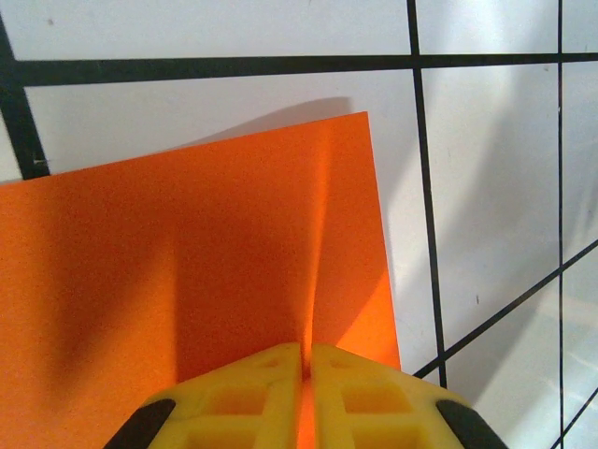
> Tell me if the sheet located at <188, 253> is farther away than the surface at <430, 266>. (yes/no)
no
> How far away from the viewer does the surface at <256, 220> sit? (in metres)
~0.082 m
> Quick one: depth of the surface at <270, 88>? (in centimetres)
~8.3 cm
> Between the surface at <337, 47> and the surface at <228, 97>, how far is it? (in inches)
~1.3 in
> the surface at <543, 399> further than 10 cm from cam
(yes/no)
yes
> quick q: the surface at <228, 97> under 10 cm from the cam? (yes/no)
yes
